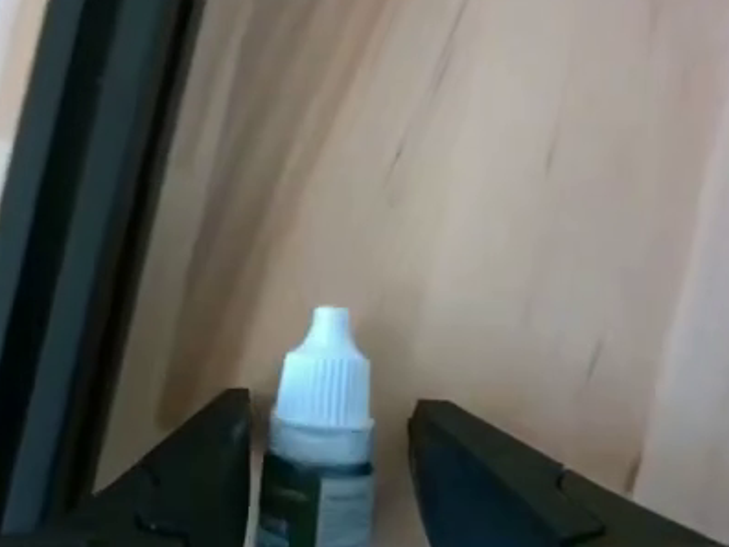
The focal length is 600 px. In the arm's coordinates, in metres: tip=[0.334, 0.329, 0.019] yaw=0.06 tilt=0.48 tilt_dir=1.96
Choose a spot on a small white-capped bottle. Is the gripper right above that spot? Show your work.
Small white-capped bottle: at (315, 459)
Going straight down, the gripper lands at: (338, 420)
Gap right in the image ≈ -0.002 m
Gap up in the image ≈ -0.005 m
Image right, in the arm's axes = (cos(yaw), sin(yaw)) = (cos(0.06), sin(0.06)) = (0.998, 0.060)
Image up, in the arm's axes = (-sin(yaw), cos(yaw)) = (-0.060, 0.998)
Move = gap right * image right + gap up * image up = -0.002 * (0.998, 0.060) + (-0.005) * (-0.060, 0.998) = (-0.002, -0.005) m
New position = tip + move = (0.334, 0.329) + (-0.002, -0.005) = (0.332, 0.324) m
Distance to move = sqrt((-0.002)^2 + (-0.005)^2) = 0.005 m
Lined up (within 0.02 m)? 0.005 < 0.02, so yes
